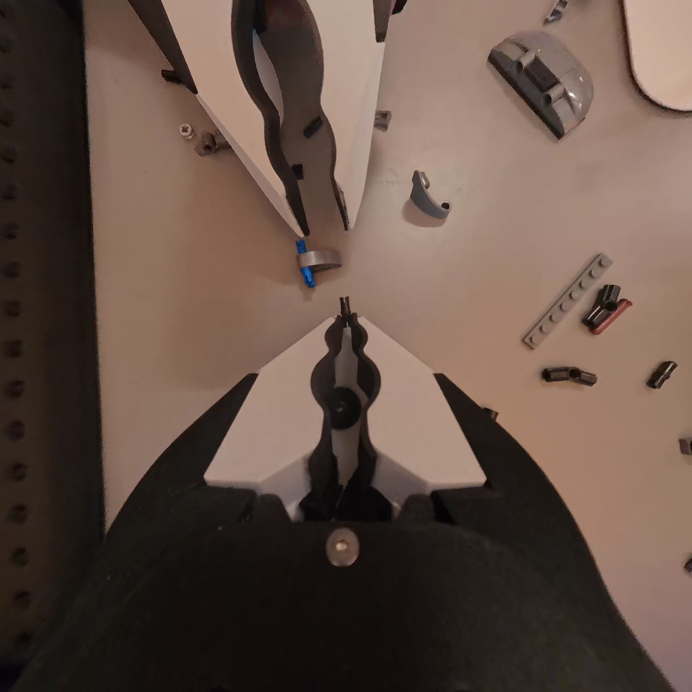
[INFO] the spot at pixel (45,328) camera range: 0.16 meters
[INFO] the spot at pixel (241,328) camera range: 0.17 meters
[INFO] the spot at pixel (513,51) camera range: 0.16 meters
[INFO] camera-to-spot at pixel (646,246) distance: 0.16 meters
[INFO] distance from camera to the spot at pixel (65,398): 0.16 meters
